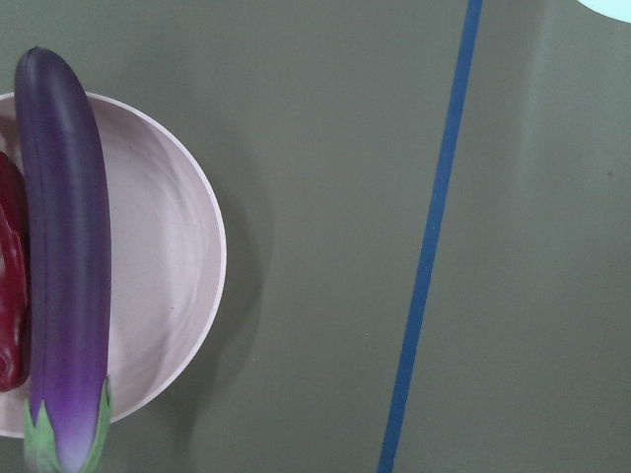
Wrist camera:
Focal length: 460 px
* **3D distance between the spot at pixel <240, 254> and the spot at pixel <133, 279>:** 2.7 in
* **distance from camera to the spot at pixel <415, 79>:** 12.4 in
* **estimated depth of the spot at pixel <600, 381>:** 12.3 in
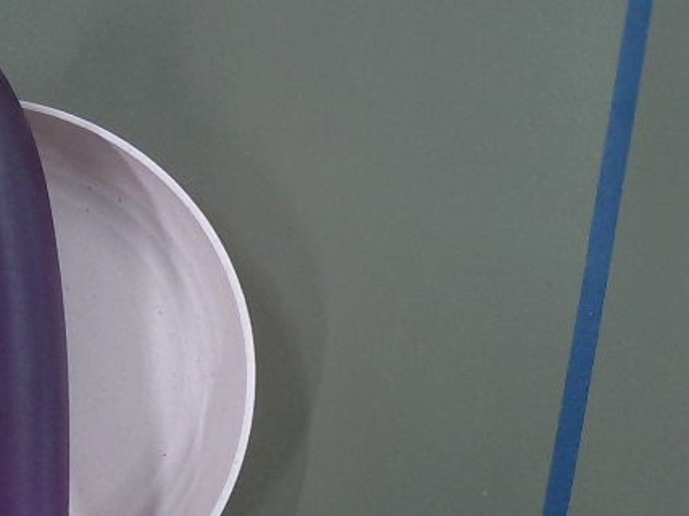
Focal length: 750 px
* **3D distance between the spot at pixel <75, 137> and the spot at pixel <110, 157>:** 0.6 in
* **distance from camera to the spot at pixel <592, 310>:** 12.0 in
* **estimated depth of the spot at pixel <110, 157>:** 10.7 in
